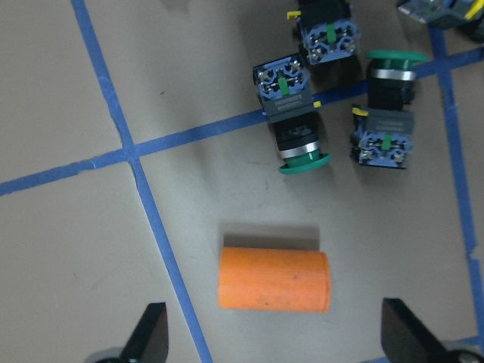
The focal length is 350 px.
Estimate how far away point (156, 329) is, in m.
0.13
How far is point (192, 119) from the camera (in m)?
0.27
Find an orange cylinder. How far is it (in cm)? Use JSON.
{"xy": [283, 280], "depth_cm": 25.0}
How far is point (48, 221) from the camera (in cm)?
28.8
